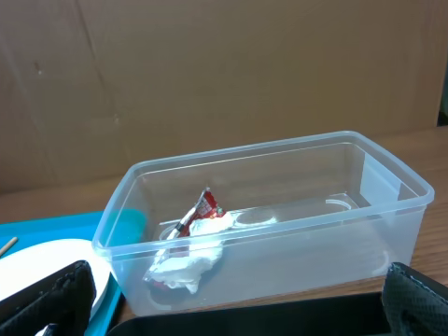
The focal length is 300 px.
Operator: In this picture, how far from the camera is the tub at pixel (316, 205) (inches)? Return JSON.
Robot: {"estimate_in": 17.3}
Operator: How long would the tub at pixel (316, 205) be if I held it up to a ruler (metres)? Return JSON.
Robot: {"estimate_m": 0.298}
